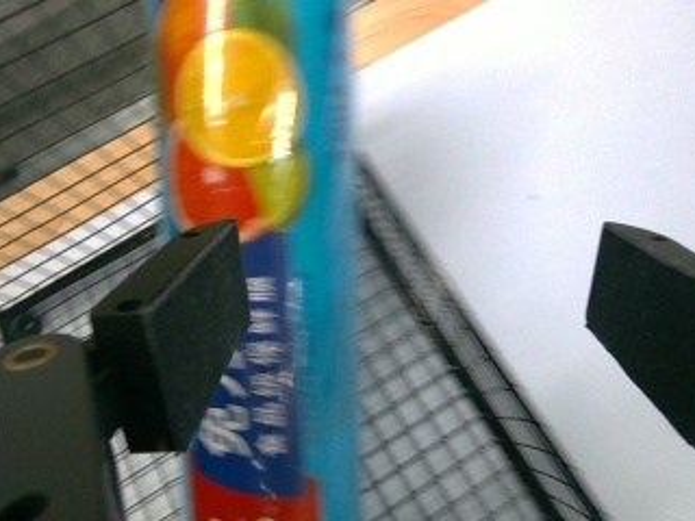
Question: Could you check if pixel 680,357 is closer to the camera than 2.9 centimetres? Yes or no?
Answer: No.

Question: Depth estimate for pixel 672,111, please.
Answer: 26.2 centimetres.

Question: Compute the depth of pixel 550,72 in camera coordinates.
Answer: 28.2 centimetres.

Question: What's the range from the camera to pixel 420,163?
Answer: 27.6 centimetres.

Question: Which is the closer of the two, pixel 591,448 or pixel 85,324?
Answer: Pixel 591,448.

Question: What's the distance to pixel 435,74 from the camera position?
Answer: 29.5 centimetres.

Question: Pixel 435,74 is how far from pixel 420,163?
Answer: 6.5 centimetres.

